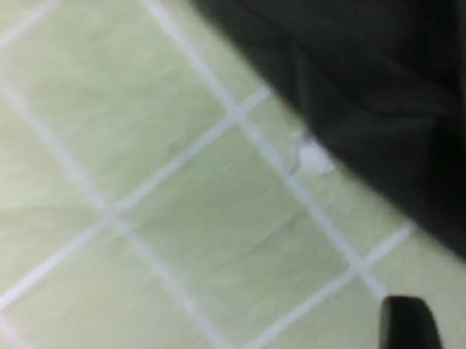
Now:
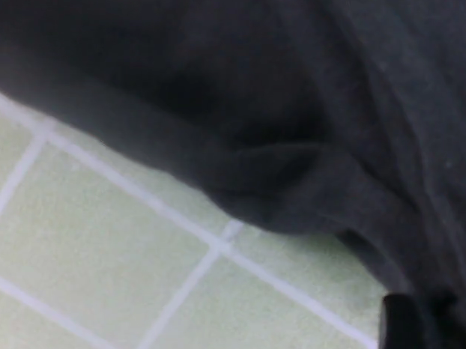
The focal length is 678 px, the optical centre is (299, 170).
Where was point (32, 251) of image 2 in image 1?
[72, 332]
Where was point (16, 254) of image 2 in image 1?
[55, 331]
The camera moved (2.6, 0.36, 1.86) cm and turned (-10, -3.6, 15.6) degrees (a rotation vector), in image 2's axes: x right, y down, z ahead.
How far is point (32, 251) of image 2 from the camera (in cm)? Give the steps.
Same point in image 1: (72, 332)
Lens distortion: small
Corrected for the turn = (72, 332) rotated by (10, 3.6, -15.6) degrees = (158, 257)
Disparity in x = 158 - 32 = 126 px
Pixels from centre = 158 - 299 = -141 px
Depth = (focal length · move right - pixels from centre · move ahead) / disparity = (678 · 2.6 - (-141) · 1.86) / 126 = (1762.8 - (-262.26)) / 126 = 2025.06 / 126 = 16.1 cm
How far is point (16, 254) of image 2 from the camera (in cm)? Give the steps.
Same point in image 1: (55, 331)
Lens distortion: small
Corrected for the turn = (55, 331) rotated by (10, 3.6, -15.6) degrees = (142, 260)
Disparity in x = 142 - 16 = 126 px
Pixels from centre = 142 - 299 = -157 px
Depth = (focal length · move right - pixels from centre · move ahead) / disparity = (678 · 2.6 - (-157) · 1.86) / 126 = (1762.8 - (-292.02)) / 126 = 2054.82 / 126 = 16.3 cm
